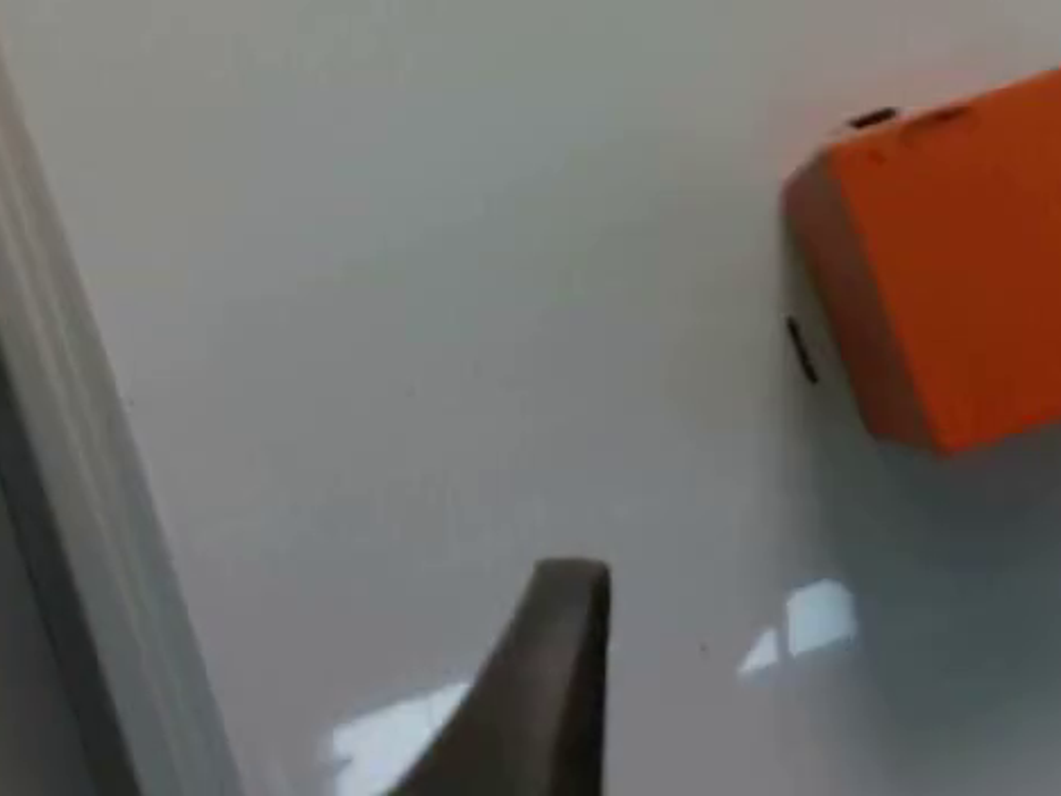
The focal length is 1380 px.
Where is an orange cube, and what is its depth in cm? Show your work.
Position in the image: (994, 241)
Edge pixels: (946, 108), (1056, 418)
Span in pixels = sqrt((1056 - 946)^2 + (418 - 108)^2) = 329 px
Actual span: about 5.2 cm
Distance from the camera = focal length * actual span / span in pixels = 1380 * 5.2 / 329 = 21.8 cm
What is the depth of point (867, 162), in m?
0.222
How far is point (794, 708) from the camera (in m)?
0.263
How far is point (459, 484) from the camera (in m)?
0.266
